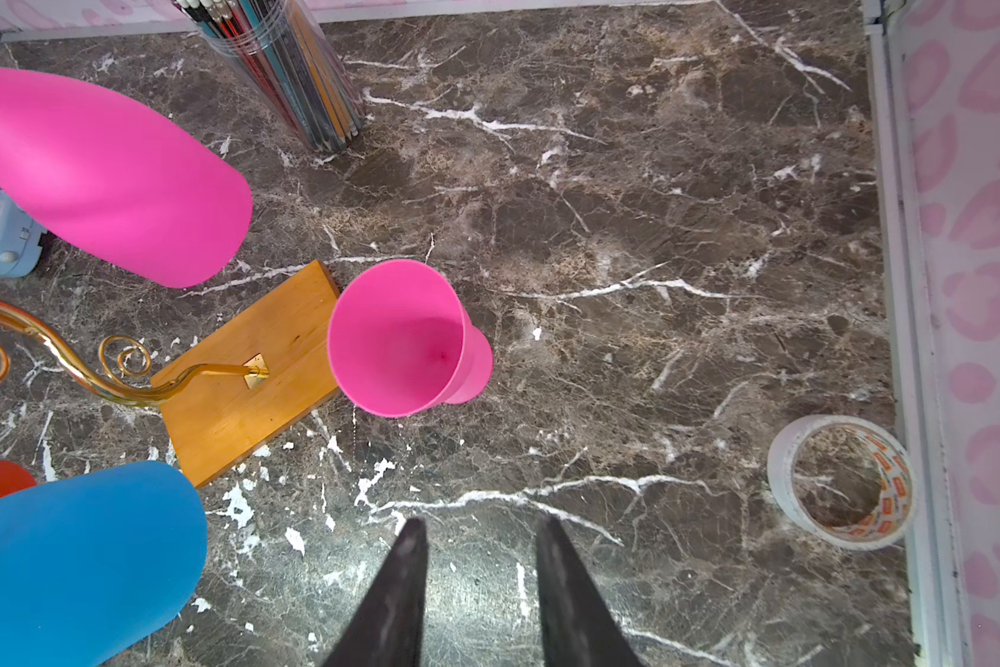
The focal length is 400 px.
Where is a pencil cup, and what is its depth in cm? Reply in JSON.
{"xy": [271, 42], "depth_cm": 32.2}
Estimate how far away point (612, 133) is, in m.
0.40
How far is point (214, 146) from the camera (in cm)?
47.9
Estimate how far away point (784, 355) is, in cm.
34.2
